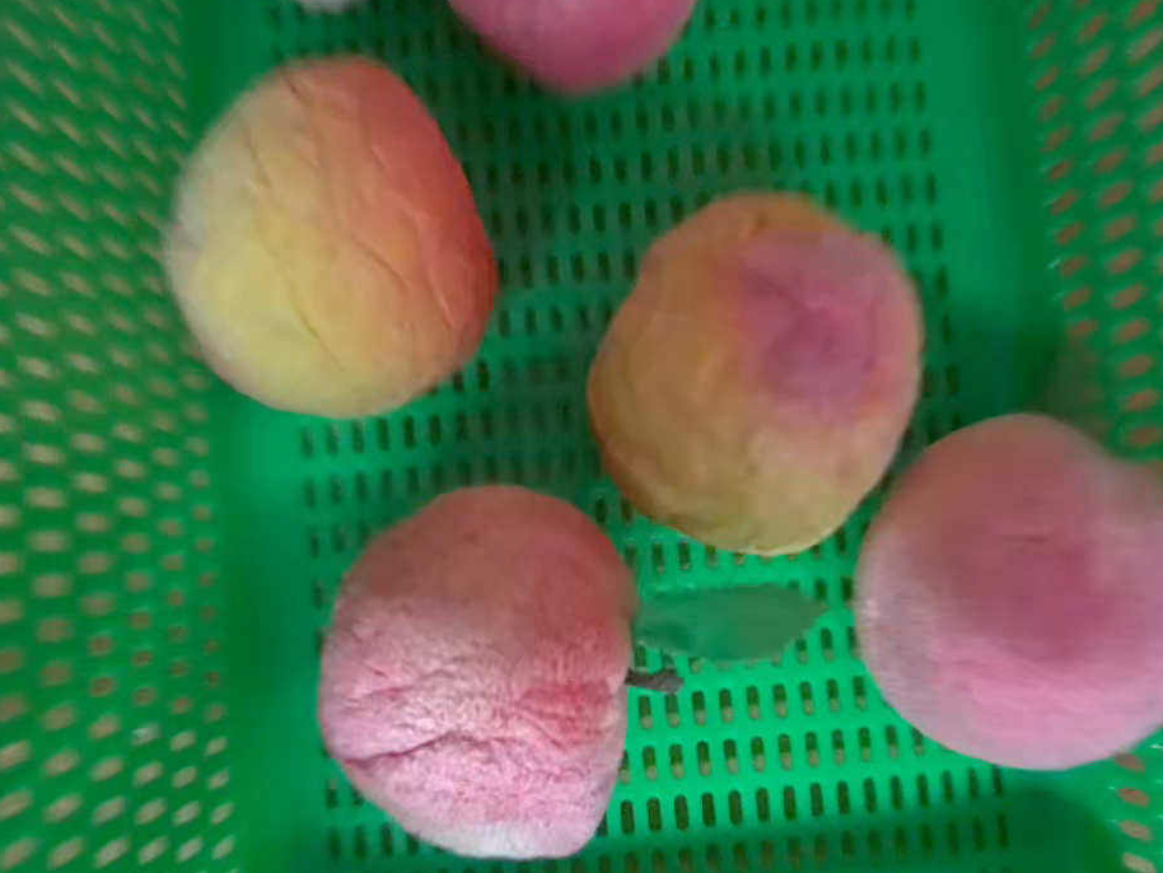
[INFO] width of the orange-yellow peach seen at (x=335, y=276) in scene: 6.2 centimeters
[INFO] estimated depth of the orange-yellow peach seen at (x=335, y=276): 16.1 centimeters
